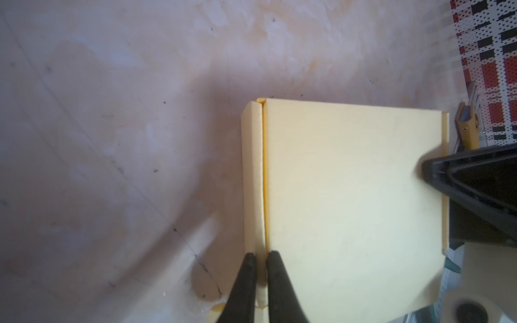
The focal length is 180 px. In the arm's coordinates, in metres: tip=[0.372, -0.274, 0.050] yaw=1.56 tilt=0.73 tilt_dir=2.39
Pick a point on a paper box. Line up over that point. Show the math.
Paper box: at (349, 196)
Spot straight below the gripper: (233, 238)
Gap right in the image ≈ 0.059 m
Gap up in the image ≈ 0.029 m
Image right, in the arm's axes = (cos(yaw), sin(yaw)) = (cos(1.56), sin(1.56)) = (0.011, 1.000)
Image up, in the arm's axes = (-sin(yaw), cos(yaw)) = (-1.000, 0.011)
Move = gap right × image right + gap up × image up = 0.059 × (0.011, 1.000) + 0.029 × (-1.000, 0.011) = (-0.028, 0.059) m
Target = tip + move = (0.372, -0.274) + (-0.028, 0.059) = (0.344, -0.215) m
Length of the move = √((-0.028)² + 0.059²) = 0.065 m
Lined up to begin with (within 0.02 m)? 0.065 ≥ 0.02, so no
